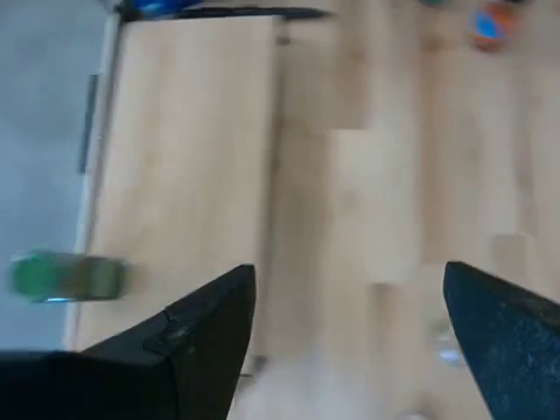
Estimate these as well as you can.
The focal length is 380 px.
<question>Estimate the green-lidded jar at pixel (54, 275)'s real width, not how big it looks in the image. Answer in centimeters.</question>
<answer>Around 4.0 cm across.</answer>
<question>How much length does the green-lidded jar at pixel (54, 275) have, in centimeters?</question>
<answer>close to 10.8 cm</answer>
